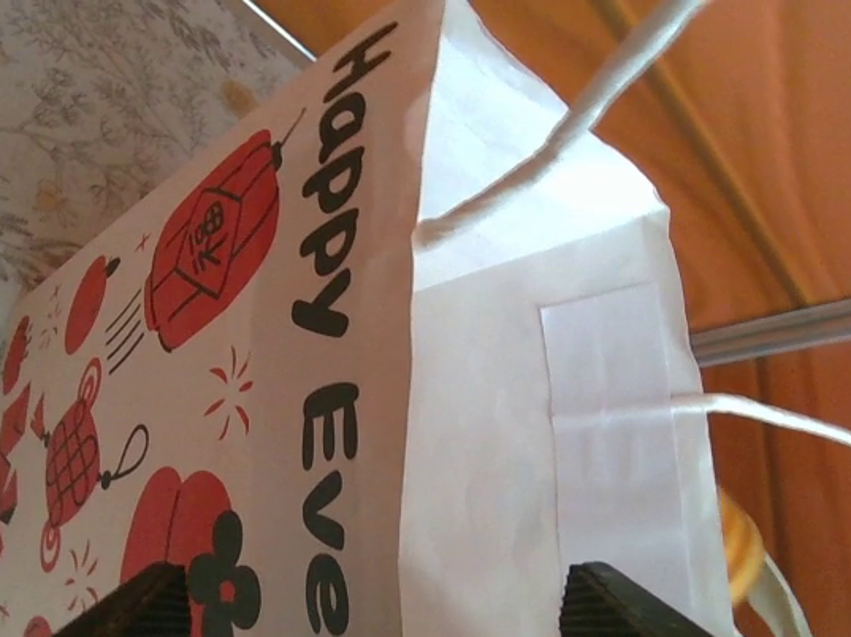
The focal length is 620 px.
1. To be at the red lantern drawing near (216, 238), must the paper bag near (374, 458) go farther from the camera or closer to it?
Farther.
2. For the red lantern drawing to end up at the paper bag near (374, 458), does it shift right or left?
Right.
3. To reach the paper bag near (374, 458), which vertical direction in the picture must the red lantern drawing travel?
Down.
